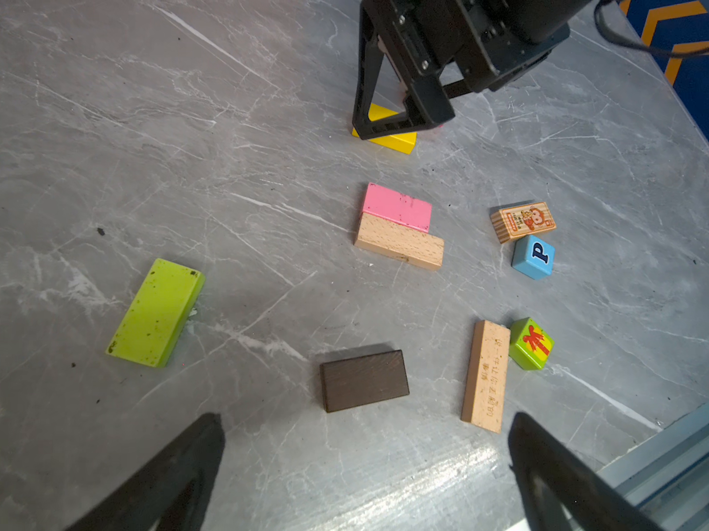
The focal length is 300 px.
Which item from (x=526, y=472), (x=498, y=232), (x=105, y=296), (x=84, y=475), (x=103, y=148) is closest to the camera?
(x=526, y=472)

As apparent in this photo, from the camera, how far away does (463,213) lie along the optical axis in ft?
0.944

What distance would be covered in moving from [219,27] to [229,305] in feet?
0.846

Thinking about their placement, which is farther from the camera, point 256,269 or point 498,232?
point 498,232

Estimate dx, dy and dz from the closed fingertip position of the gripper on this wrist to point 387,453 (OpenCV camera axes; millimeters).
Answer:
(20, 75, 117)

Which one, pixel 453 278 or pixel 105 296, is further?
pixel 453 278

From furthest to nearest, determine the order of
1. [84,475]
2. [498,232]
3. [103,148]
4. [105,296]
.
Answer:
[498,232] → [103,148] → [105,296] → [84,475]

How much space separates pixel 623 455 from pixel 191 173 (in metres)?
0.421

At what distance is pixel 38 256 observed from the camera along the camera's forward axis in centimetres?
20.4

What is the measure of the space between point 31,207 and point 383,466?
0.292 m

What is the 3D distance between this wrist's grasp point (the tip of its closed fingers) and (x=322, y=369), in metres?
0.118

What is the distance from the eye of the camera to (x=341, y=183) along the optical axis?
269 millimetres

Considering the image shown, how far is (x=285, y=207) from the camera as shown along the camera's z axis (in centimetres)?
25.1

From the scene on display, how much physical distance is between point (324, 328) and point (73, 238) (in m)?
0.180

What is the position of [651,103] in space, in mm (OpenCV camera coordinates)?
(444, -226, 423)

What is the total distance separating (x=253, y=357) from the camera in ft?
0.697

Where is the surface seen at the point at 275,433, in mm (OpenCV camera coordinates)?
(-52, 104, 201)

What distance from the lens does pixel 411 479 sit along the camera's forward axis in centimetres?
21.0

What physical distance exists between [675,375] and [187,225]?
0.465 m

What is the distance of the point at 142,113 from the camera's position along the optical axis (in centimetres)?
24.9

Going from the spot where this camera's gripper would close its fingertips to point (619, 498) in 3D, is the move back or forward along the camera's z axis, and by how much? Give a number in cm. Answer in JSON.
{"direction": "back", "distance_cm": 3.4}

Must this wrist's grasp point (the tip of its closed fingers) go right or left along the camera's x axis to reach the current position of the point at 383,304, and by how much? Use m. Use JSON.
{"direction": "right", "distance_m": 0.021}

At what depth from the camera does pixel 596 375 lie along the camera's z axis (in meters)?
0.266

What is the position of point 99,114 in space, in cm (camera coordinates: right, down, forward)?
(-20.0, -11.1, 24.1)

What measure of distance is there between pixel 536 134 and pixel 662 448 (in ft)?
1.048

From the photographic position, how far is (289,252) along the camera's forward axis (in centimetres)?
24.0

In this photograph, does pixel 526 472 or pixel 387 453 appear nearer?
pixel 526 472
